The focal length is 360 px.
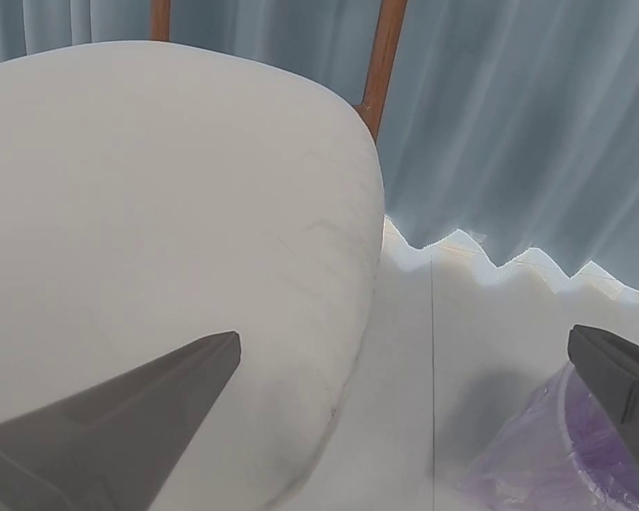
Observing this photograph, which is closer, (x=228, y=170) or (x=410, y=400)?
(x=228, y=170)

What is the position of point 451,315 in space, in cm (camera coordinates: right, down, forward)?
(26.3, 13.0, 70.4)

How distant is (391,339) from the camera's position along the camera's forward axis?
0.66m

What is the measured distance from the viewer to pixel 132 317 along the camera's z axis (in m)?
0.14

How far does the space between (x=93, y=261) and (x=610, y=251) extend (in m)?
1.05

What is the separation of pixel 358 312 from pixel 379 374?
19.11 inches

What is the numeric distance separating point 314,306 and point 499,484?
14.82 inches

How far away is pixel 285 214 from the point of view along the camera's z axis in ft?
0.60

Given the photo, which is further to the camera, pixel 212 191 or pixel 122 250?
pixel 212 191

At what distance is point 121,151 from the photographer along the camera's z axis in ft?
0.67

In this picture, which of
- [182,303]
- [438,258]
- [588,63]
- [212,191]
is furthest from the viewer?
[438,258]

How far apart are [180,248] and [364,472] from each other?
0.48 m

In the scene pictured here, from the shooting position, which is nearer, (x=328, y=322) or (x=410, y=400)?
(x=328, y=322)

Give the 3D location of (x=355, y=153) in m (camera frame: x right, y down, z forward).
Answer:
(0.024, -0.070, 0.241)

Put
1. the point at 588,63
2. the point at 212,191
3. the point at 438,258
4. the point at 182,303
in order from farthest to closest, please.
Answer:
the point at 438,258 → the point at 588,63 → the point at 212,191 → the point at 182,303

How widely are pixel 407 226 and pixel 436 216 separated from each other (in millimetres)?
73

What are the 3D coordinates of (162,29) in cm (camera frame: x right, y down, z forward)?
(-22.4, -28.0, 40.1)

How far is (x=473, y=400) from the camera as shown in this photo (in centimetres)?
58.2

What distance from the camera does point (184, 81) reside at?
0.28 metres

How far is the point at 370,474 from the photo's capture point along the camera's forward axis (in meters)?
0.49

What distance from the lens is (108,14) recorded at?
54.1 centimetres

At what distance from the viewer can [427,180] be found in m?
0.67

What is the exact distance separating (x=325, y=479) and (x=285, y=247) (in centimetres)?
45.3
